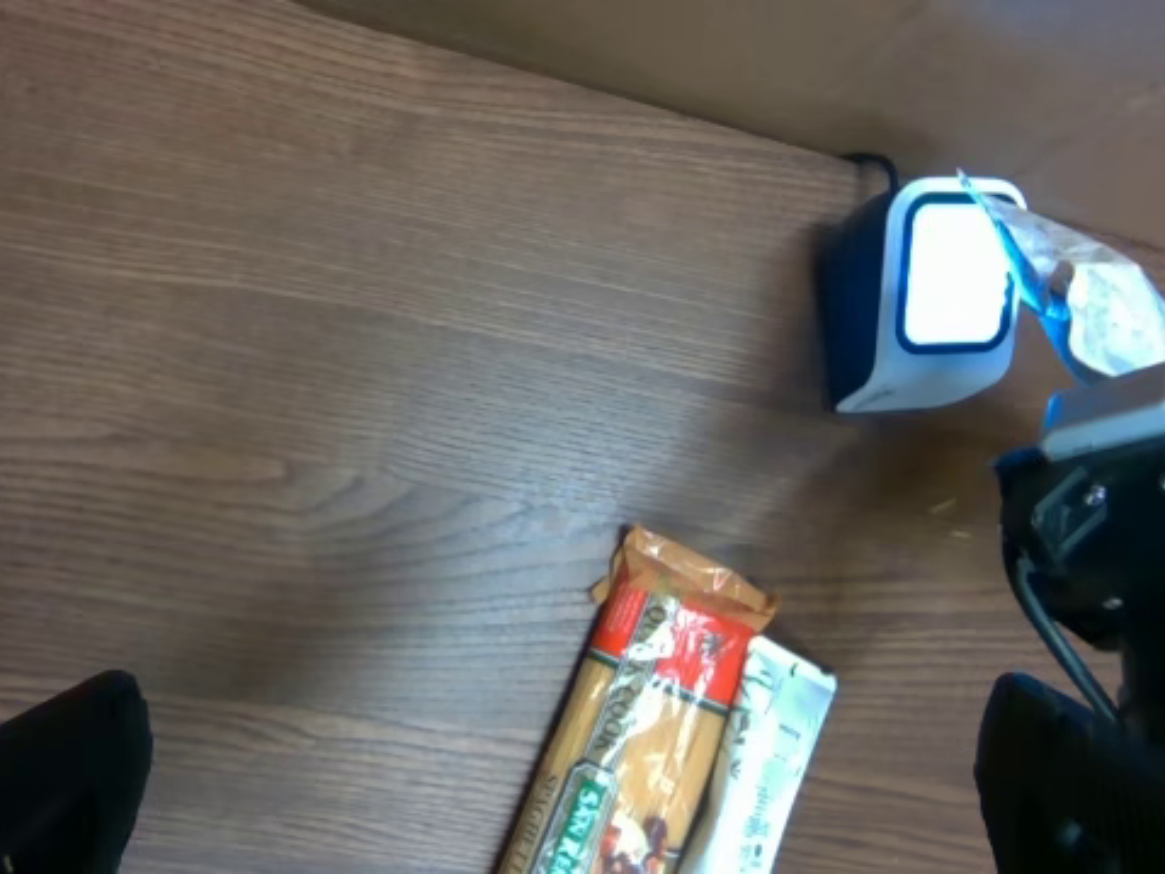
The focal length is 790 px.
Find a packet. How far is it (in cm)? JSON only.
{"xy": [615, 790], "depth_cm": 39.9}
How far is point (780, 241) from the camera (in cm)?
49.5
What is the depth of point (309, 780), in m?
0.400
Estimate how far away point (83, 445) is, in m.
0.398
